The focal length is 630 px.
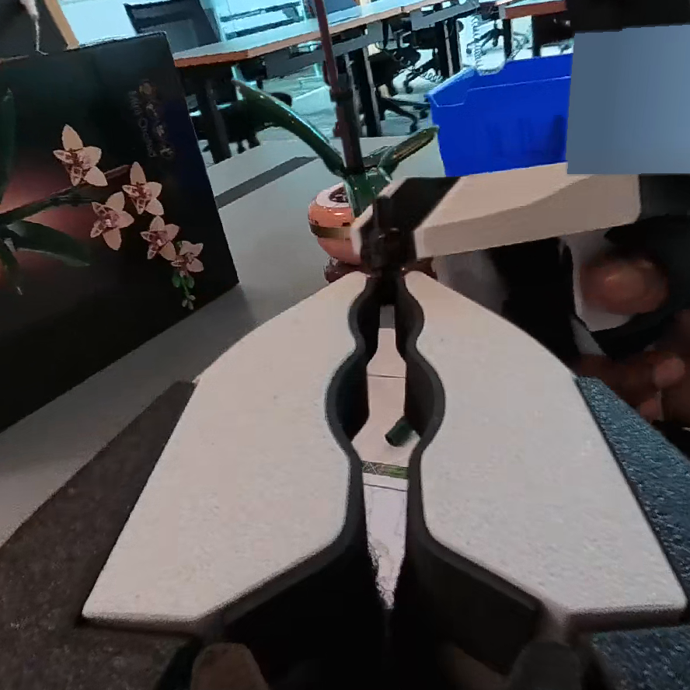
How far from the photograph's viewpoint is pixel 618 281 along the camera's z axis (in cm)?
15.0

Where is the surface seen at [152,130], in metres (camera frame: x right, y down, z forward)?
(-0.128, -0.147, 0.427)

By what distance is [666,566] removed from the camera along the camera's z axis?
0.218ft

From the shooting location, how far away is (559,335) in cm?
18.6

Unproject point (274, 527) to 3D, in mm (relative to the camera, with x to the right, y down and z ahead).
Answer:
(-8, 21, 74)

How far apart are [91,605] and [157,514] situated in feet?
0.040

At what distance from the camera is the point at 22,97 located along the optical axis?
36.0 centimetres

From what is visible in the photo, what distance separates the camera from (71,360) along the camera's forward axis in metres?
0.413

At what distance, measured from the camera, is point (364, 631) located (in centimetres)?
21.1

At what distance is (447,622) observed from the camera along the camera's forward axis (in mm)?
74

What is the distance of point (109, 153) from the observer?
40.6cm

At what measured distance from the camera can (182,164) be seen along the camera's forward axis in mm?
449

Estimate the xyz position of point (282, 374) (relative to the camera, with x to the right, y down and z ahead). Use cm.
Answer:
(-0.9, 0.4, 9.8)
